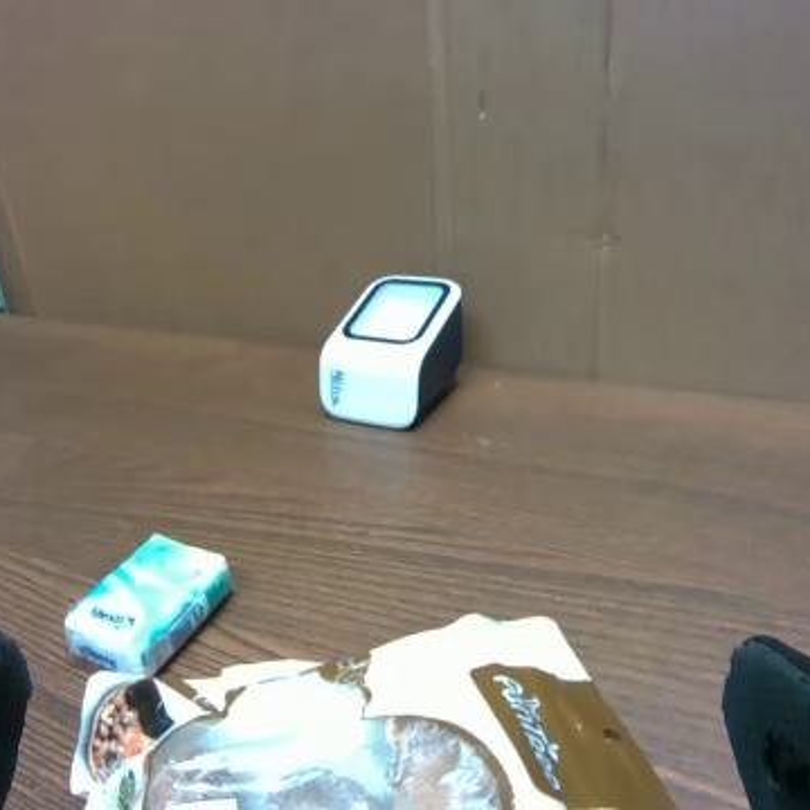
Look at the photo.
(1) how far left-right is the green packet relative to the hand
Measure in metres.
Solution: Left: 0.118 meters.
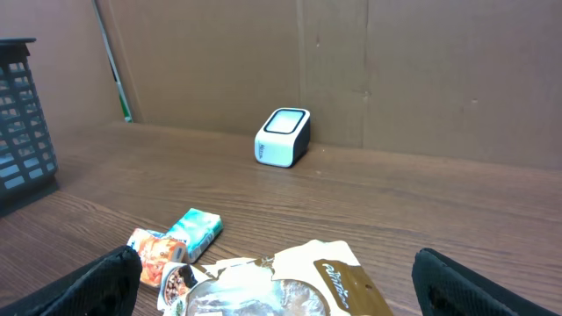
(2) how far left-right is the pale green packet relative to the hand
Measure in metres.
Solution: Left: 0.108 meters.
